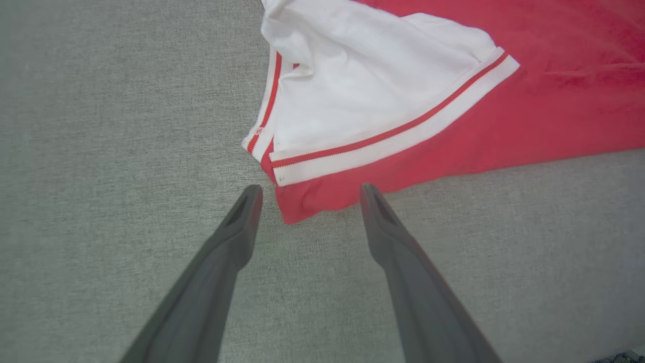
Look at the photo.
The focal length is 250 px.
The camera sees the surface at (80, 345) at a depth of 125 mm.
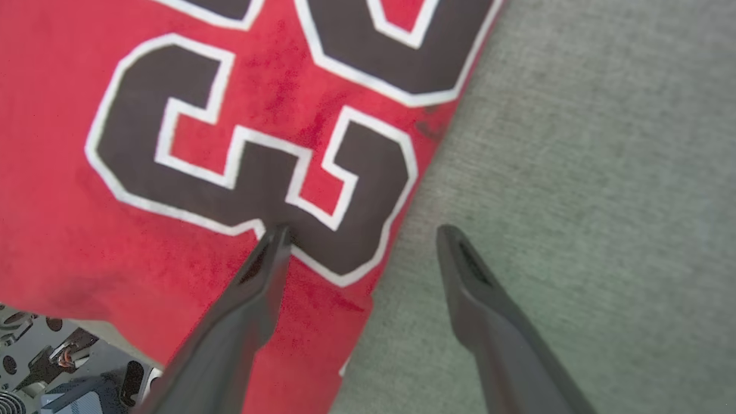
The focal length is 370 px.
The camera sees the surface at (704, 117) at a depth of 93 mm.
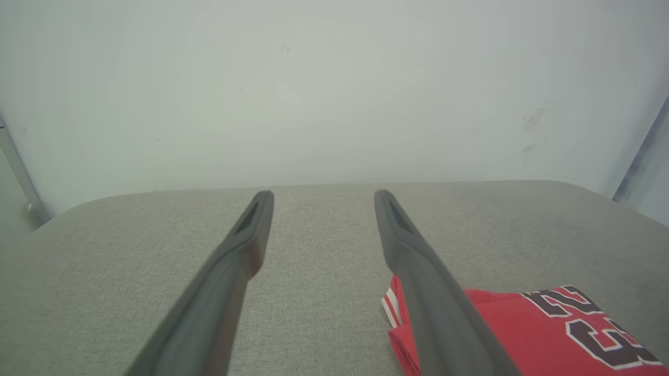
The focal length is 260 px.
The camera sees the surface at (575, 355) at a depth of 183 mm.
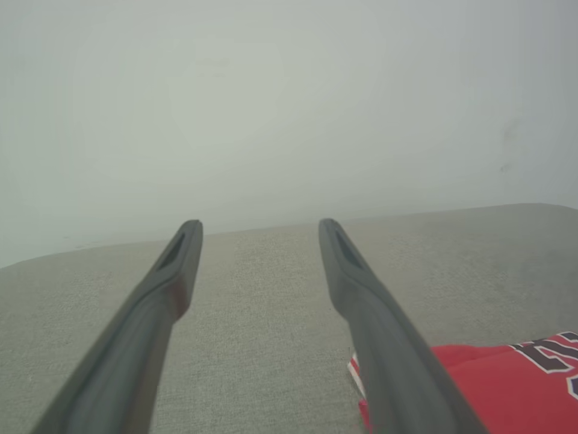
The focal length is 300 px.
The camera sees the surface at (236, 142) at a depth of 632 mm.
